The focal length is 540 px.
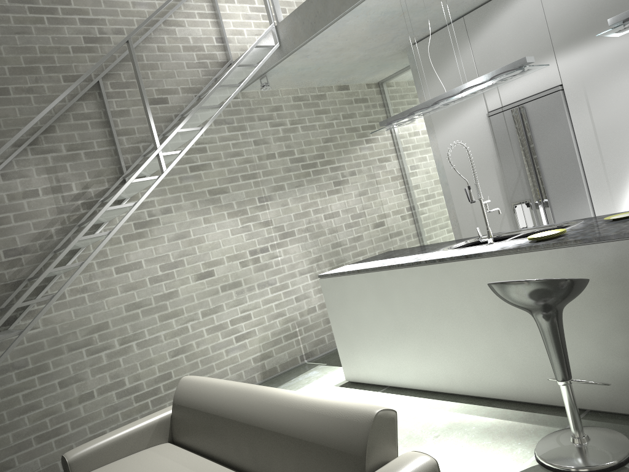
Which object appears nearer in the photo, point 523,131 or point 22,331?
point 22,331

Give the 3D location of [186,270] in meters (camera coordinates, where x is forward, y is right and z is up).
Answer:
(5.21, -1.23, -0.33)

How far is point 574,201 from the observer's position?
15.6ft

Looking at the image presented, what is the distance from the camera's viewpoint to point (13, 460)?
4180mm

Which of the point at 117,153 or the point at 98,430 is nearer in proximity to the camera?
the point at 98,430

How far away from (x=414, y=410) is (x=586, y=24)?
3.34 metres

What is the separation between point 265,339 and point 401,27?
3344 mm

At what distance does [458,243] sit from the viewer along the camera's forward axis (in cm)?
425

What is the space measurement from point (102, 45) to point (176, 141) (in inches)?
49.0

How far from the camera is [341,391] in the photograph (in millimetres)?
4582

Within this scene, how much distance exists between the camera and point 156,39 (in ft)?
17.6

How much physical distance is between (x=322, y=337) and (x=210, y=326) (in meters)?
1.35

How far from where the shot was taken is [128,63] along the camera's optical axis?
5.16 m

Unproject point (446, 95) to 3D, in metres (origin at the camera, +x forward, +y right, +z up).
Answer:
(4.09, 0.99, 1.05)

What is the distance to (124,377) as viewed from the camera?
4744 mm

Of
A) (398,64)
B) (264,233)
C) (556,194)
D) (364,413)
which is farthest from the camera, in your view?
(398,64)

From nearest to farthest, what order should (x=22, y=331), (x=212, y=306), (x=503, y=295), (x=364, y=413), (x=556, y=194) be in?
(x=364, y=413)
(x=503, y=295)
(x=22, y=331)
(x=556, y=194)
(x=212, y=306)

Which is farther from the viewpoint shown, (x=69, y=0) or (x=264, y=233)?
(x=264, y=233)

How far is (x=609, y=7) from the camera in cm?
424

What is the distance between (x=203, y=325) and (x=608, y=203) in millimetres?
3773

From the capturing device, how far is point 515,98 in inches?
197

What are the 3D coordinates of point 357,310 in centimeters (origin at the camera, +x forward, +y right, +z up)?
(444, 35, -60)

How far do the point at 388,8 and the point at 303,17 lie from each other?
0.75 m
